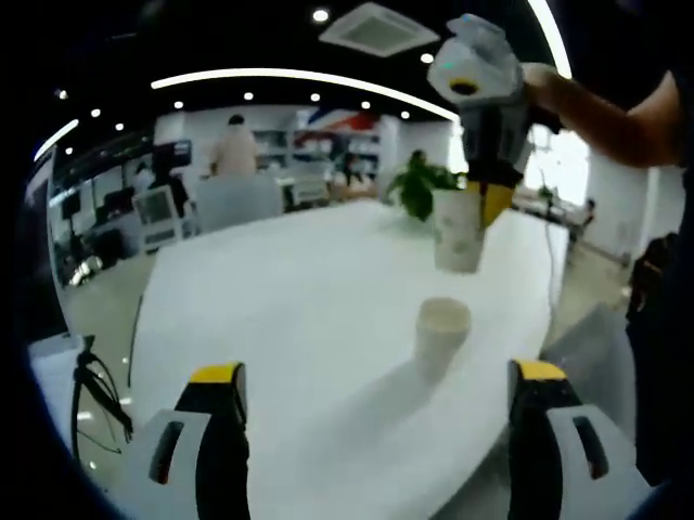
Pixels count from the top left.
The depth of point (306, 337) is 15.0 in.
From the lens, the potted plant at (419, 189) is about 32.6 in away.
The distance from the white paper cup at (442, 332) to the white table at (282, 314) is 12.5 in.
